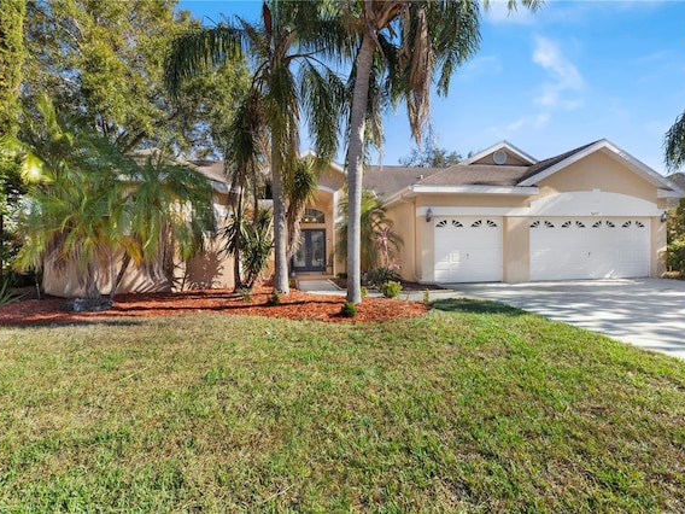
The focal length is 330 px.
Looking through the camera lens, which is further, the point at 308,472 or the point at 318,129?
the point at 318,129

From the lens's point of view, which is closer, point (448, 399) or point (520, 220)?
point (448, 399)

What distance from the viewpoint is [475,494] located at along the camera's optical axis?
242 cm

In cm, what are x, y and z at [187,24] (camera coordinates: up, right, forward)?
(1121, -745, 1589)

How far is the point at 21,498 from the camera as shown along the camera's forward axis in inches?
96.8

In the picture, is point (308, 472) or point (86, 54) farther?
point (86, 54)

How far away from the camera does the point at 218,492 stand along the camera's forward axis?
2489 millimetres

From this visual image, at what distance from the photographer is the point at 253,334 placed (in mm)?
5937

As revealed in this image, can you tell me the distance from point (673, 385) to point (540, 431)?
2245 millimetres

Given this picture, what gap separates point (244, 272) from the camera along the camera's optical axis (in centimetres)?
1068

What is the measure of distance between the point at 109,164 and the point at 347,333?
21.7 ft

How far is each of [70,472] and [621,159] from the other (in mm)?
17888

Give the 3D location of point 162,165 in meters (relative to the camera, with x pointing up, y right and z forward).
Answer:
(2.16, -4.26, 7.82)

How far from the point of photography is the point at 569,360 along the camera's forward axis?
15.1 feet

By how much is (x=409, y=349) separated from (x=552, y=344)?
92.6 inches

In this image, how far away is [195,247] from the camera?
28.7 feet

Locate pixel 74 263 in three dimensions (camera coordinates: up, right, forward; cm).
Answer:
(-17, -709, 878)

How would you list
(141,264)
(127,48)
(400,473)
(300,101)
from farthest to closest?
(127,48) > (141,264) > (300,101) > (400,473)

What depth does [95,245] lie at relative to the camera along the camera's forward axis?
25.5 ft

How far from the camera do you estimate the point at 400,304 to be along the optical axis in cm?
798

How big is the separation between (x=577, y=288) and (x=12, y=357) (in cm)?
1419

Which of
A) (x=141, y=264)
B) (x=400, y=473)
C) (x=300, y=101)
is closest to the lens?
(x=400, y=473)

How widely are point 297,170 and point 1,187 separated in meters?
7.29
